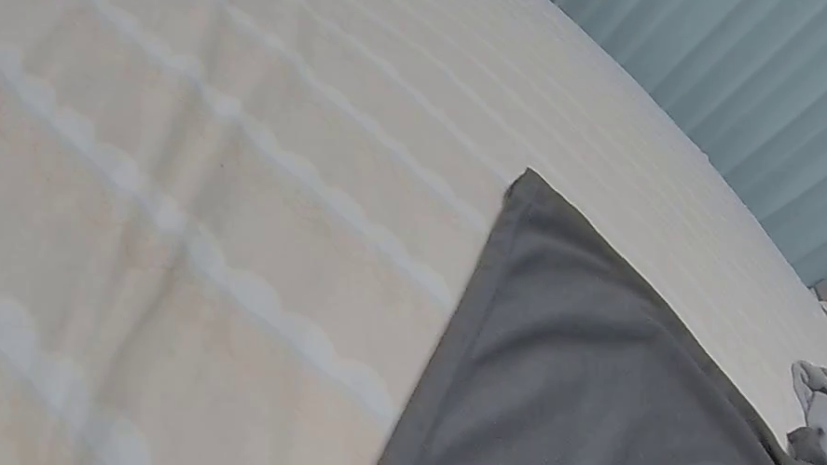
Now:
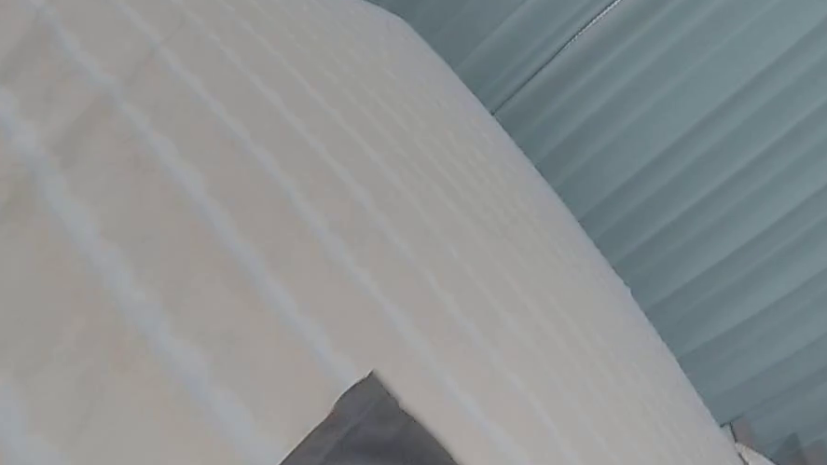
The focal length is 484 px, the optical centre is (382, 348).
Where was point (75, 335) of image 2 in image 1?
[370, 167]
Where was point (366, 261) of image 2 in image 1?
[513, 124]
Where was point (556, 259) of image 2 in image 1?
[640, 126]
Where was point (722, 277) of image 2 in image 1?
[793, 139]
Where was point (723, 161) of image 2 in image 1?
[782, 25]
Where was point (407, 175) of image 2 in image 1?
[515, 59]
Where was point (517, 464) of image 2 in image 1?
[651, 273]
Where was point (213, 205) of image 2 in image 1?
[407, 85]
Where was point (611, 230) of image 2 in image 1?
[680, 102]
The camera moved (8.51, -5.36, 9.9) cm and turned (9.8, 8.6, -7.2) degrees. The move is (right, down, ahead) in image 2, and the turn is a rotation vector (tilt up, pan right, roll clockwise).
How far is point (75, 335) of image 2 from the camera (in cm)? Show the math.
Same point in image 1: (370, 167)
Lens distortion: too large to triangulate
Depth by eye: about 17.4 cm
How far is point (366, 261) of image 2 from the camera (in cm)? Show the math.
Same point in image 1: (513, 124)
Lens distortion: too large to triangulate
Depth by eye: about 34.7 cm
